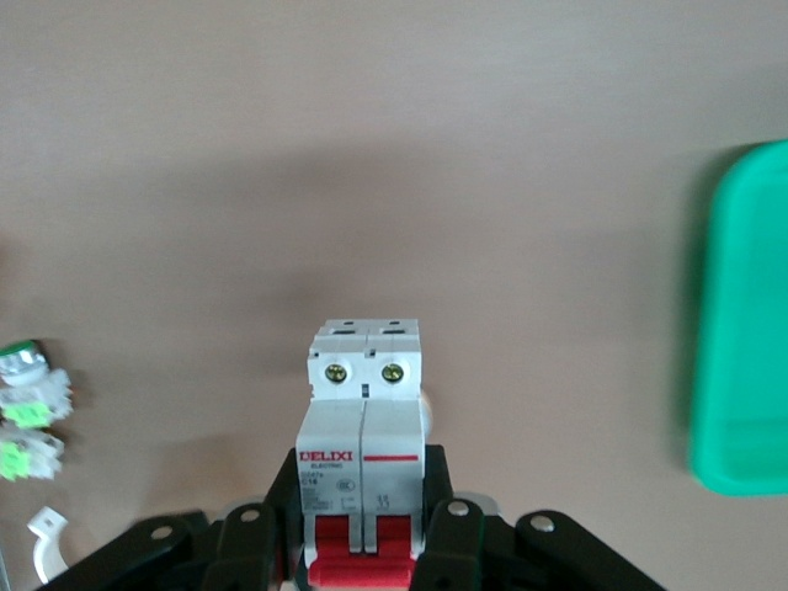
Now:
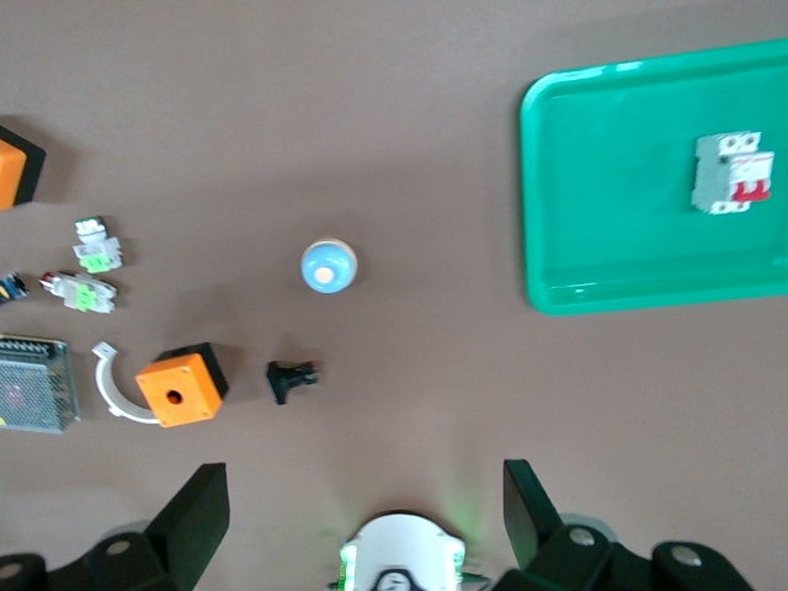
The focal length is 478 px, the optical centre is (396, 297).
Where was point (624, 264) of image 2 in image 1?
out of view
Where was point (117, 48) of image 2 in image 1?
[58, 92]
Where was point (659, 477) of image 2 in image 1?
out of view
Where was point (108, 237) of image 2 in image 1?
[51, 370]
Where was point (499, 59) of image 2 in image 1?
[678, 116]
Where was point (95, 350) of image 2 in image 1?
[32, 526]
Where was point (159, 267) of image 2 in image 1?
[129, 411]
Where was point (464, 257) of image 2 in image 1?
[591, 403]
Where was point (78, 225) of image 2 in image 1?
[1, 362]
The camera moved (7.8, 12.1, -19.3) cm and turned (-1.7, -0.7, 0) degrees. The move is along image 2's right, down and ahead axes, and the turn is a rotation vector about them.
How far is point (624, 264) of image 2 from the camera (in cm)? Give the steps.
Match in image 1: out of view, so can't triangulate
Depth ~ 56.2 cm
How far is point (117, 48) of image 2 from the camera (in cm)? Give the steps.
Match in image 1: (58, 92)
Lens distortion: small
Corrected for the turn = (58, 92) rotated by (1.7, 0.7, 0) degrees = (62, 77)
Parallax in x = 62 - 117 = -55 px
Pixels from centre = 62 - 396 = -334 px
Depth = (focal length * move right - pixels from centre * move ahead) / parallax = (478 * 7.8 - (-334) * (-19.3)) / (-55) = (3728.4 - 6446.2) / (-55) = -2717.8 / (-55) = 49.4 cm
